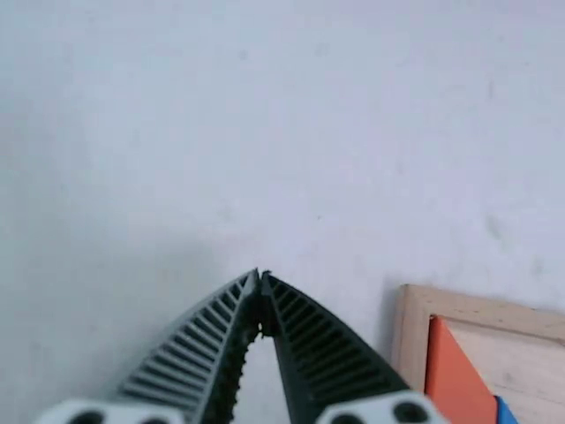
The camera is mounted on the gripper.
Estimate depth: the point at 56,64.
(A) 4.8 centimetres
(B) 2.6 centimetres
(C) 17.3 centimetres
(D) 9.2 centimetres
(C)
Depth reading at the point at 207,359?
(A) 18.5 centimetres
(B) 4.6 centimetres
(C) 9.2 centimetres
(C)
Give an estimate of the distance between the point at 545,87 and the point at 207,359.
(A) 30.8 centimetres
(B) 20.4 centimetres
(B)
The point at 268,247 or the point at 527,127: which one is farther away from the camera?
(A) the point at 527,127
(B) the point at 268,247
(A)
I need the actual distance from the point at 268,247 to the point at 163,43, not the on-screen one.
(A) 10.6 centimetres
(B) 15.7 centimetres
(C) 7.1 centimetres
(A)
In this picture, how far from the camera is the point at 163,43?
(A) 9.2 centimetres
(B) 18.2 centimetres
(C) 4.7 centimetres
(B)
